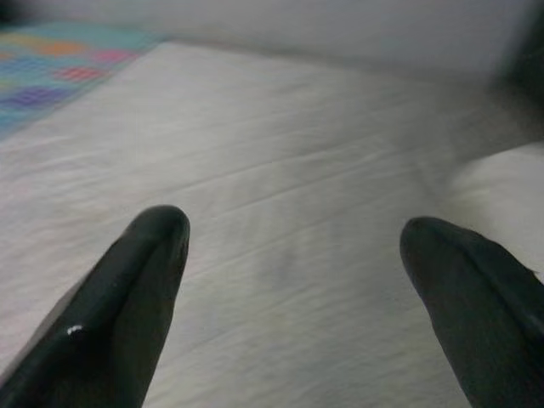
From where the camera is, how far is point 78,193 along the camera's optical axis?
602 millimetres

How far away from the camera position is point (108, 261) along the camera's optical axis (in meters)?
0.069

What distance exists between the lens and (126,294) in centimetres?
6.2

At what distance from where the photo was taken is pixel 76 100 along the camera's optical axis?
2.854ft

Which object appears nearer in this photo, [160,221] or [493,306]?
[493,306]

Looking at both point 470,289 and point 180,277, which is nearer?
point 470,289

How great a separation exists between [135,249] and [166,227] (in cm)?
1.5

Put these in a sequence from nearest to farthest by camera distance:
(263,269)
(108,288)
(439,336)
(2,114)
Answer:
(108,288) → (439,336) → (263,269) → (2,114)

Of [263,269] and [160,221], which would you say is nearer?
[160,221]

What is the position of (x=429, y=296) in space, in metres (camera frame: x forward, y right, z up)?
(0.091, 0.040, -0.025)

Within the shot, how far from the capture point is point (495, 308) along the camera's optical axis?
0.064 metres

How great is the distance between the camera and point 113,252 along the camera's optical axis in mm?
73

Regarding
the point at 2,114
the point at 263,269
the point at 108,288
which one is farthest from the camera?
the point at 2,114

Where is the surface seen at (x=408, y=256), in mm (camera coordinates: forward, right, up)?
(102, 39, -16)

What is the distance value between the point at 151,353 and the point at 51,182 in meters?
0.667

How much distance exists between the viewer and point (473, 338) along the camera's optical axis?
7.2cm

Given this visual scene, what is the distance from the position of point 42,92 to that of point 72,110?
13.5 centimetres

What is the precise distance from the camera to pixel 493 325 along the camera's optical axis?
65 millimetres

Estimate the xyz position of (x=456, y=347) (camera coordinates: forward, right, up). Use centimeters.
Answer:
(7.9, 4.2, -3.3)

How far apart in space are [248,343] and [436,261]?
37.3 centimetres

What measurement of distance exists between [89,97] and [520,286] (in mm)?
1018

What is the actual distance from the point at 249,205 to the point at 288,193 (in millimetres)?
83

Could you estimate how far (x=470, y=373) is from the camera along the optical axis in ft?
0.244
